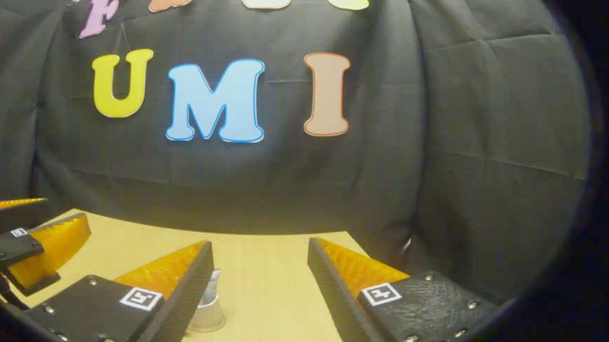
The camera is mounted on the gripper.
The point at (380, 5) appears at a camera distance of 0.64 m.
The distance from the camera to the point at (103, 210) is 0.63 m.
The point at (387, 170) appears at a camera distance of 0.73 m.
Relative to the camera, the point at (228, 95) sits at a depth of 0.65 m.
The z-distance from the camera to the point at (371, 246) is 0.80 m.
